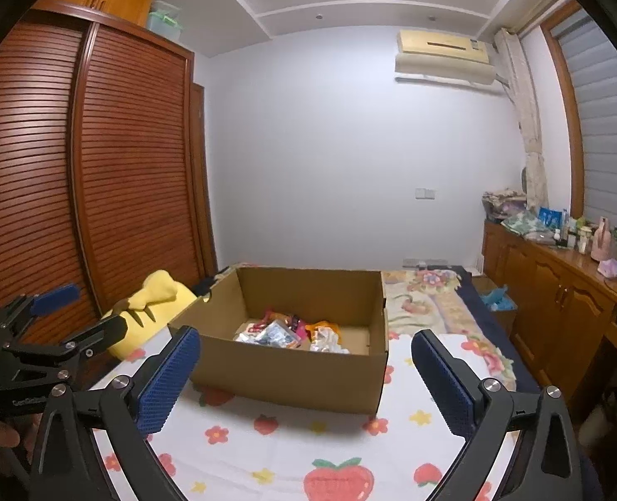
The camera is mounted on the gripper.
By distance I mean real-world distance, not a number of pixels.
The estimated distance from pixel (299, 269) to pixel (311, 139) is 1.776 metres.
Pixel (404, 224) lies at roughly 2.051 metres from the camera.
In this image, the depth of pixel (299, 269) is roughly 0.506 metres.
The depth at pixel (374, 141) is 1.896 metres.
Comparing pixel (311, 139) with pixel (435, 379), the object at greater depth is pixel (311, 139).
Pixel (284, 443) sits 0.259 metres from the camera.
From pixel (374, 141) to pixel (435, 379) it is 2.100 metres.
From the look of it, pixel (280, 398) is 0.317 metres from the camera.
